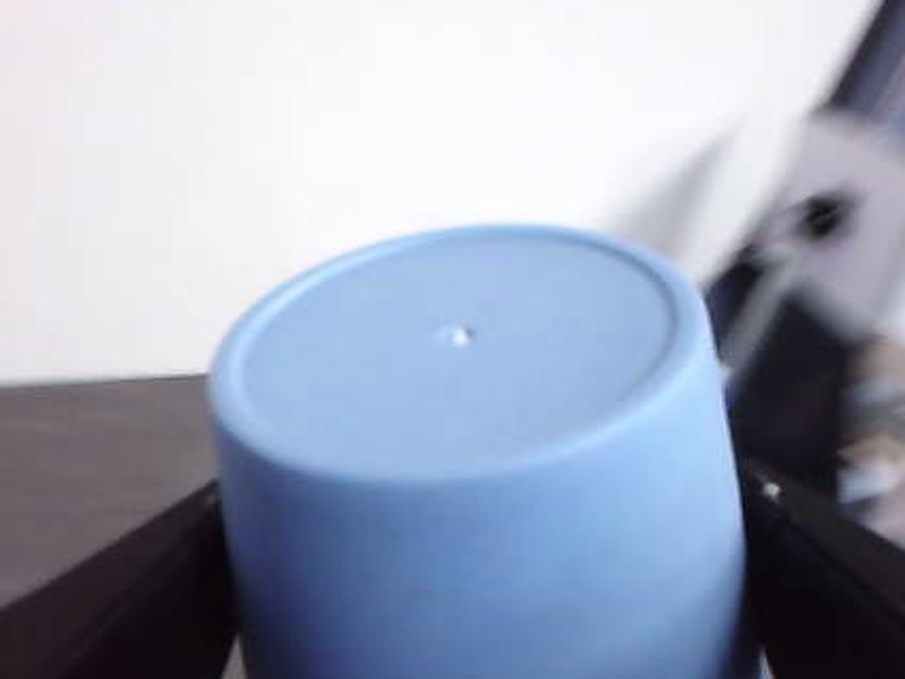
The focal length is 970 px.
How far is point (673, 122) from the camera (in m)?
1.091
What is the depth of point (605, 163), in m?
1.050
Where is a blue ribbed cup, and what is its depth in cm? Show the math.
Location: (462, 374)
Edges: (234, 574), (739, 502)
Size in pixels = √((739 − 234)² + (574 − 502)²) = 510 px
True size ≈ 5.5 cm
Distance from the camera = focal length × true size / size in pixels = 970 × 5.5 / 510 = 10.5 cm
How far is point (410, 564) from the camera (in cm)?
8.8
